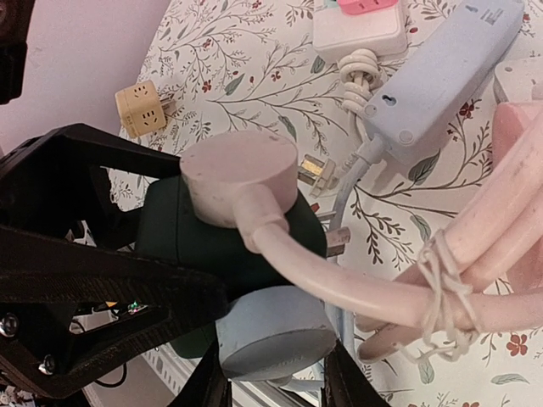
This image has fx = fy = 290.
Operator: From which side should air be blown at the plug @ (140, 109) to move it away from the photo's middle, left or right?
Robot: Right.
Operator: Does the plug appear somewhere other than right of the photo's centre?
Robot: Yes.
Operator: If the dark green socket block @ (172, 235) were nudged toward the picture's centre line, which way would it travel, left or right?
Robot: Right.
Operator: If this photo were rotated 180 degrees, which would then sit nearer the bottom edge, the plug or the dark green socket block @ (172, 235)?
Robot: The plug.
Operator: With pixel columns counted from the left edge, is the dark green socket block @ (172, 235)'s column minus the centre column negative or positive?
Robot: Negative.
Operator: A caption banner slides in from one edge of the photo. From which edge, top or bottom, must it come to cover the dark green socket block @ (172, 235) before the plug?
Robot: Bottom.
